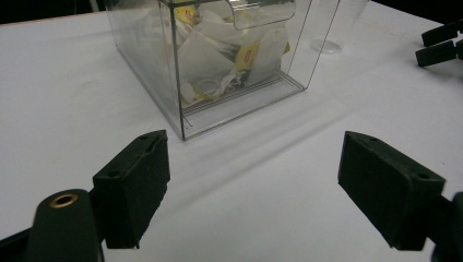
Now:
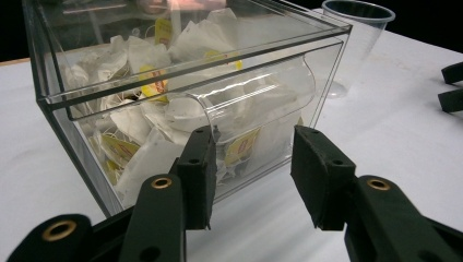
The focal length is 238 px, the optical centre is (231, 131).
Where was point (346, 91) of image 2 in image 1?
[341, 49]
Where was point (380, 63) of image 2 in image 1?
[371, 30]
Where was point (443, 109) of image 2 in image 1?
[419, 64]
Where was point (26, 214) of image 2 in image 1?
[102, 120]
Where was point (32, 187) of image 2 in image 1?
[100, 104]
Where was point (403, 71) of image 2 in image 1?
[390, 36]
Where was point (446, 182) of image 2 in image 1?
[413, 111]
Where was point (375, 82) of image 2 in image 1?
[365, 43]
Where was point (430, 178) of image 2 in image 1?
[402, 108]
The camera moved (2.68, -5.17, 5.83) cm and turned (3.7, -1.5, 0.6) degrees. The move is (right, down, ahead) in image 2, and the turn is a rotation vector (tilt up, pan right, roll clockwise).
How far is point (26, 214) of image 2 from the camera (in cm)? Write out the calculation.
Same point in image 1: (102, 120)
Lens distortion: small
Without the rotation = (102, 120) rotated by (-3.7, 1.5, -0.6) degrees = (110, 137)
Disparity in x = 110 - 26 = 84 px
Pixels from centre = 110 - 231 = -121 px
Depth = (focal length × move right - pixels from centre × move ahead) / disparity = (238 × 2.68 - (-121) × 5.83) / 84 = (637.84 - (-705.43)) / 84 = 1343.27 / 84 = 16.0 cm
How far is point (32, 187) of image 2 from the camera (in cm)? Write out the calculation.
Same point in image 1: (100, 104)
Lens distortion: small
Without the rotation = (100, 104) rotated by (-3.7, 1.5, -0.6) degrees = (108, 121)
Disparity in x = 108 - 32 = 76 px
Pixels from centre = 108 - 231 = -123 px
Depth = (focal length × move right - pixels from centre × move ahead) / disparity = (238 × 2.68 - (-123) × 5.83) / 76 = (637.84 - (-717.09)) / 76 = 1354.93 / 76 = 17.8 cm
